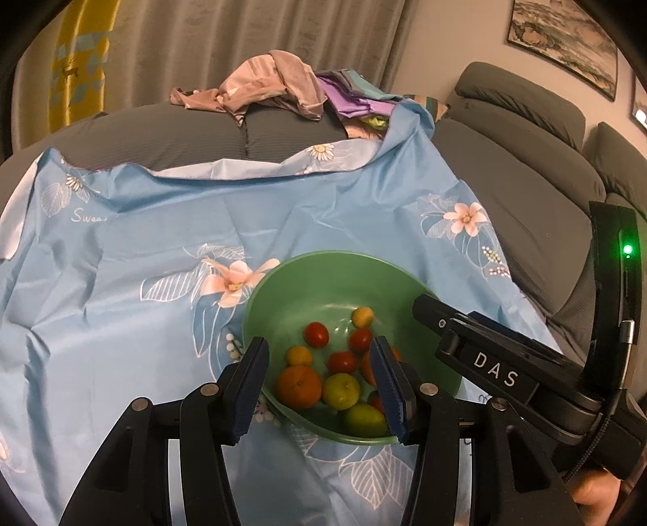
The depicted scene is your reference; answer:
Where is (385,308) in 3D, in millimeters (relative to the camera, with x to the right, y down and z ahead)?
(79, 39, 302)

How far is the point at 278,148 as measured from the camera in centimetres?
51.8

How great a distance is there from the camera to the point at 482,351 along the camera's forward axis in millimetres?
87

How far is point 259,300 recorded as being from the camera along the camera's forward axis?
220mm

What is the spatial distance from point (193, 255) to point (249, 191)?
9.00 inches

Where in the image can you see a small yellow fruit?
(362,316)

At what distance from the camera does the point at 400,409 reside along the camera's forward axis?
0.071m

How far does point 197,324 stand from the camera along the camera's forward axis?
0.817 feet

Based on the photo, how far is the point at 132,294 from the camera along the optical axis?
23.1 cm

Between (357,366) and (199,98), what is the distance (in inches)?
25.26

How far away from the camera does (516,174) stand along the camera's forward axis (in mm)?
555

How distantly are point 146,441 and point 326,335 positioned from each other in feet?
0.741

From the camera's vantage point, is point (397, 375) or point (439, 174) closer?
point (397, 375)

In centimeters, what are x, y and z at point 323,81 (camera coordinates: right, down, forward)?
(0.4, -55.2, 54.2)

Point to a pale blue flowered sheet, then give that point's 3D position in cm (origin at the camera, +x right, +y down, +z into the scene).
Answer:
(142,323), at (-21.1, 5.4, 23.3)

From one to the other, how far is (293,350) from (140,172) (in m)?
0.443

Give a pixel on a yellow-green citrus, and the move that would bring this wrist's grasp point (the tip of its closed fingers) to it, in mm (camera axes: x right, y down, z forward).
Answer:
(342, 391), offset (18, 63, 69)

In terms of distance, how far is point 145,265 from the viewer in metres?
0.292

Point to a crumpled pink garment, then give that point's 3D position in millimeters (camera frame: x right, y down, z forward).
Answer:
(267, 85), at (-123, -431, 427)

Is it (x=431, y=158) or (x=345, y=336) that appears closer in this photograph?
(x=345, y=336)

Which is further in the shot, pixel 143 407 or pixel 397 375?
pixel 397 375
